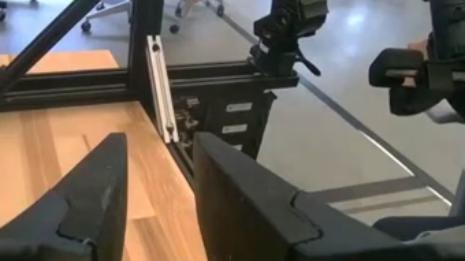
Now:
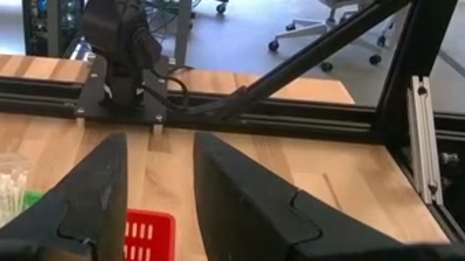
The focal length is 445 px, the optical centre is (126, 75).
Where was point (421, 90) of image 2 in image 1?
[155, 47]
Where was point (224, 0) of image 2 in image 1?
out of view
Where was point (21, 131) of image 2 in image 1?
out of view
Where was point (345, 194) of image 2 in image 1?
hidden
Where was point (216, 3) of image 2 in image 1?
out of view
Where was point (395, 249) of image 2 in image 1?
on the gripper
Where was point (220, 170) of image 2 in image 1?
on the gripper
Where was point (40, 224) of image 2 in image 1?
on the gripper
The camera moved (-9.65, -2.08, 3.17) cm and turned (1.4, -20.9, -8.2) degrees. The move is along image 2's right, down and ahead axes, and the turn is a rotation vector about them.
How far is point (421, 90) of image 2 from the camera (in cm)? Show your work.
Match in image 1: (155, 47)
Lens distortion: too large to triangulate
Estimated depth ≈ 54.1 cm
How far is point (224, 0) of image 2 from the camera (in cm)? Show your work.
Match in image 1: out of view, so can't triangulate
Estimated depth ≈ 346.5 cm
